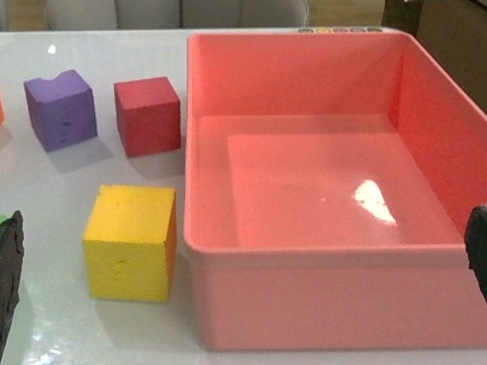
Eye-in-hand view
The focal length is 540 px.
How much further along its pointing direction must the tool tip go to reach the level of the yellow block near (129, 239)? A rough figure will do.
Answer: That'd be 20 cm.
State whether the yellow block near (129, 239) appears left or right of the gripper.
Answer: left
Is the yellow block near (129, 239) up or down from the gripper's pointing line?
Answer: Move the gripper down.
